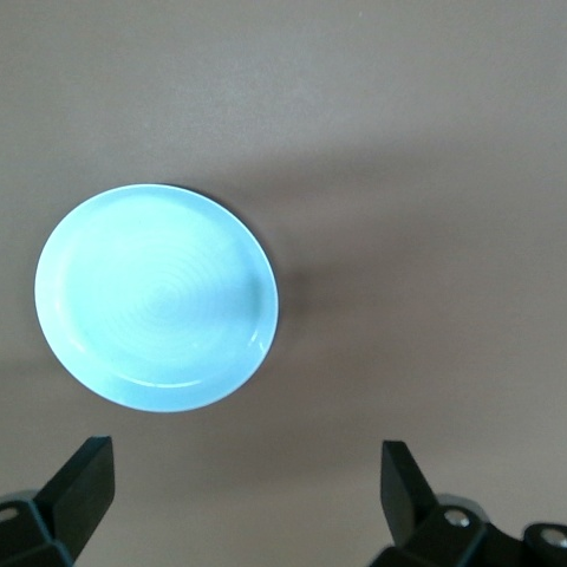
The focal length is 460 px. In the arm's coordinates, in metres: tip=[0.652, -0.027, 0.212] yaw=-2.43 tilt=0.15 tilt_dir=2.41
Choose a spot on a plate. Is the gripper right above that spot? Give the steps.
Plate: at (156, 295)
Spot straight below the gripper: (260, 293)
Gap right in the image ≈ -0.083 m
Gap up in the image ≈ -0.003 m
Image right, in the arm's axes = (cos(yaw), sin(yaw)) = (cos(-2.43), sin(-2.43)) = (-0.757, -0.653)
Image up, in the arm's axes = (-sin(yaw), cos(yaw)) = (0.653, -0.757)
Move = gap right · image right + gap up · image up = -0.083 · (-0.757, -0.653) + (-0.003) · (0.653, -0.757) = (0.061, 0.056) m
Target = tip + move = (0.652, -0.027) + (0.061, 0.056) = (0.713, 0.029) m
Length of the move = √(0.061² + 0.056²) = 0.083 m
Lined up (within 0.02 m)? 0.083 ≥ 0.02, so no
